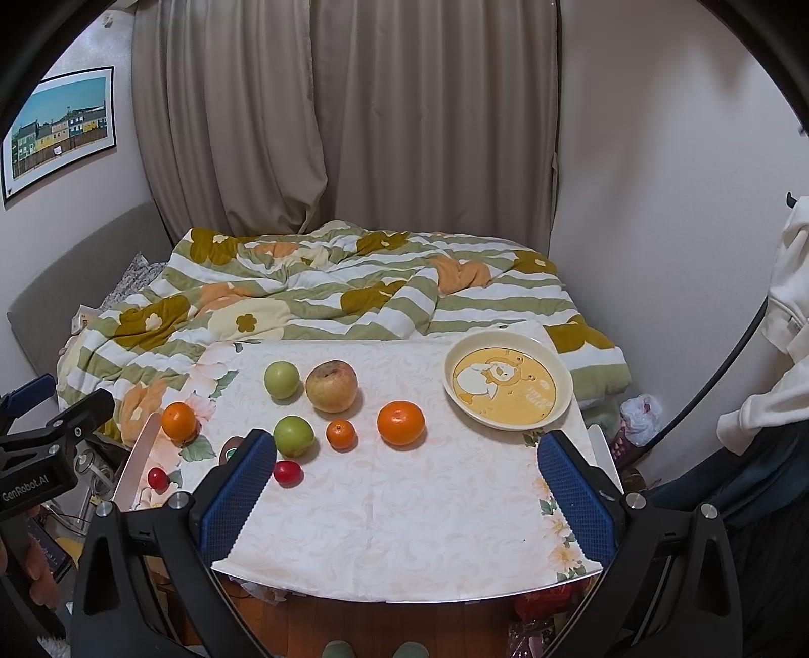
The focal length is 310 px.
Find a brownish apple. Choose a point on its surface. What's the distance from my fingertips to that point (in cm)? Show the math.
Where the fingertips would meet: at (407, 431), depth ≈ 12.9 cm
Brownish apple: at (332, 387), depth ≈ 38.7 cm
Forward = object depth − fingertip depth = 38.7 − 12.9 = 25.8 cm
Right of the fingertips ≈ -9.3 cm
Down from the fingertips ≈ 1.6 cm
Distance = √(forward² + right² + down²) = √(25.8² + (-9.3)² + 1.6²) = 27.5 cm
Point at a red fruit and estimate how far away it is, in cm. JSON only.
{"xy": [287, 474], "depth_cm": 32.7}
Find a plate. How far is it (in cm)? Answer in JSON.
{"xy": [506, 380], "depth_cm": 45.8}
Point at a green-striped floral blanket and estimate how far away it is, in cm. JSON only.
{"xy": [498, 286], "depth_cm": 102.5}
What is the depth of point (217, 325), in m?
0.839
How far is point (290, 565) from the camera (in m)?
0.255
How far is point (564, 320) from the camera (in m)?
0.855
